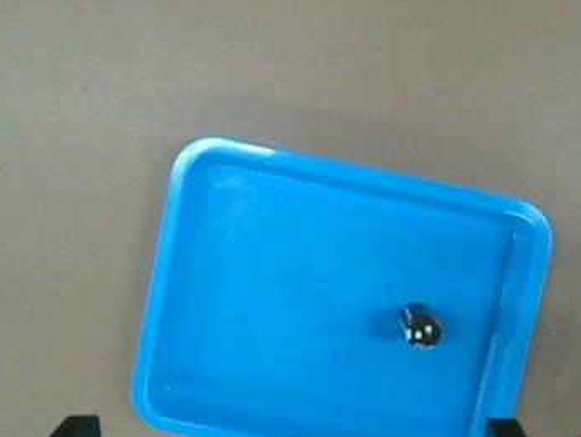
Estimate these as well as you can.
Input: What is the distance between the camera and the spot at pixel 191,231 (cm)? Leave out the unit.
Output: 59.0
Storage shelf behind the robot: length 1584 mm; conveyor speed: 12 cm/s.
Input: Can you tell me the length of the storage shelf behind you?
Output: The storage shelf behind me is 1584 mm long.
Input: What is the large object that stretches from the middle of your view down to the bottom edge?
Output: It is a shallow blue tray with rounded corners.
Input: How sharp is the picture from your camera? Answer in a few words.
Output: Slightly soft and grainy
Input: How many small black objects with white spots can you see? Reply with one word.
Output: One
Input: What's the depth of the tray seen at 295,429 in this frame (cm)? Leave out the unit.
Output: 59.3
